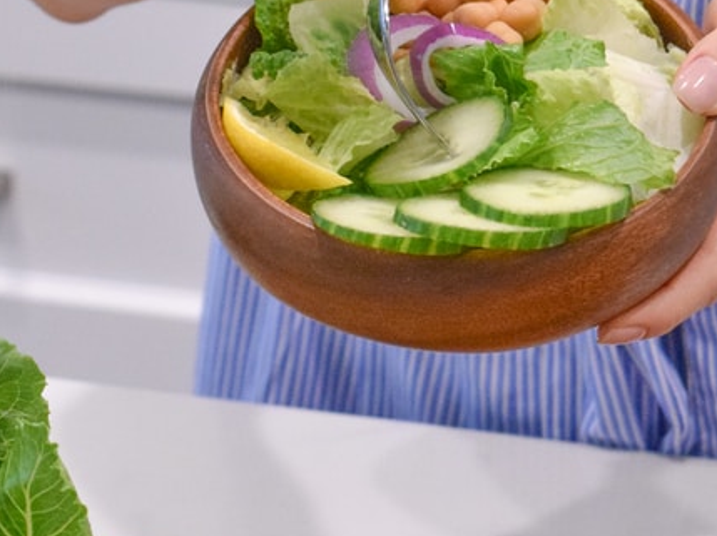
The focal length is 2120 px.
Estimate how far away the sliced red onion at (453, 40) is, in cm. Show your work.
Edge pixels: (433, 20), (433, 110)
True size: about 4.0 cm
Apparent size = 110 - 20 = 90 px
Distance from the camera = focal length * true size / apparent size = 2120 * 4.0 / 90 = 94.2 cm
